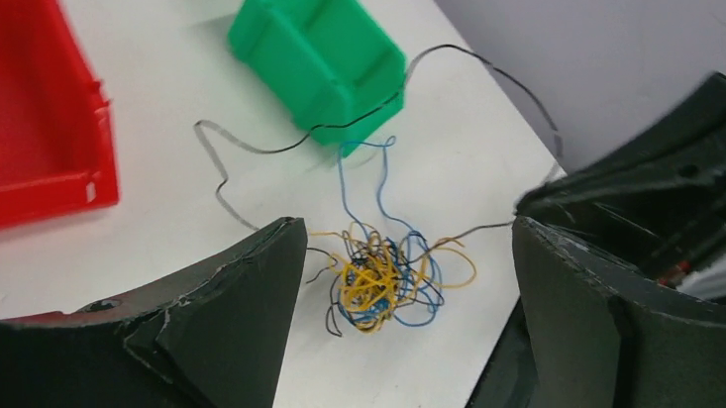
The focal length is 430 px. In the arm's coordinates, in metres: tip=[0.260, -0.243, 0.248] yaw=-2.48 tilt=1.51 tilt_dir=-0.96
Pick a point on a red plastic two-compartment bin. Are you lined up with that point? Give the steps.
Red plastic two-compartment bin: at (51, 177)
Spot straight below the gripper: (211, 351)
Offset right in the picture ≈ -0.123 m
Offset up in the picture ≈ 0.069 m
Picture right, in the arm's axes = (cos(yaw), sin(yaw)) = (cos(-2.48), sin(-2.48)) = (-0.789, -0.614)
Picture up, in the arm's axes = (-sin(yaw), cos(yaw)) = (0.614, -0.789)
Move = offset right × picture right + offset up × picture up = -0.123 × (-0.789, -0.614) + 0.069 × (0.614, -0.789) = (0.139, 0.021) m
New position = tip + move = (0.260, -0.243) + (0.139, 0.021) = (0.399, -0.222) m
Distance to move = √(0.139² + 0.021²) = 0.141 m
Lined up (within 0.02 m)? 0.141 ≥ 0.02, so no
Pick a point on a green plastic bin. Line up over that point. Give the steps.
Green plastic bin: at (326, 71)
Spot straight below the gripper: (211, 351)
Offset right in the picture ≈ 0.016 m
Offset up in the picture ≈ 0.224 m
Picture right, in the arm's axes = (cos(yaw), sin(yaw)) = (cos(-2.48), sin(-2.48)) = (-0.789, -0.614)
Picture up, in the arm's axes = (-sin(yaw), cos(yaw)) = (0.614, -0.789)
Move = offset right × picture right + offset up × picture up = 0.016 × (-0.789, -0.614) + 0.224 × (0.614, -0.789) = (0.125, -0.187) m
New position = tip + move = (0.260, -0.243) + (0.125, -0.187) = (0.385, -0.430) m
Distance to move = √(0.125² + (-0.187)²) = 0.225 m
Lined up already (within 0.02 m)? 0.225 ≥ 0.02, so no
